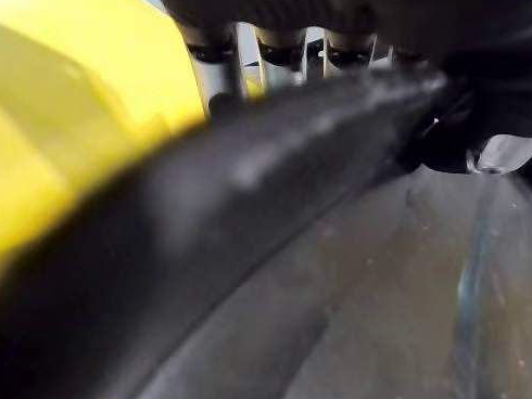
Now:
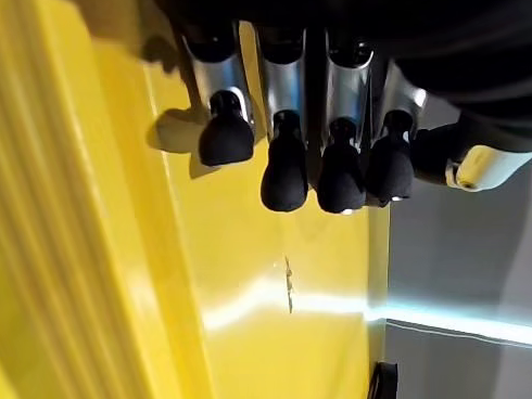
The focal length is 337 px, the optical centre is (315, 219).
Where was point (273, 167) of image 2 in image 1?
moved
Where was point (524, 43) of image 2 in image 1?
on the gripper
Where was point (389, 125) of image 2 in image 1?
moved
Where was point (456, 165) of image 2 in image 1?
on the gripper
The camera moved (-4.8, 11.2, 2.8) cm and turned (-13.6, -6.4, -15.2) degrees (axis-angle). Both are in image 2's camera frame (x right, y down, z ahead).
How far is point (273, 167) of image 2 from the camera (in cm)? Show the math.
In image 1: it moved, so can't triangulate
Depth by eye: about 10.1 cm
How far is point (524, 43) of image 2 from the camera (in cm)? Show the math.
In image 1: it moves with the camera, so can't triangulate
Depth by eye: about 5.3 cm
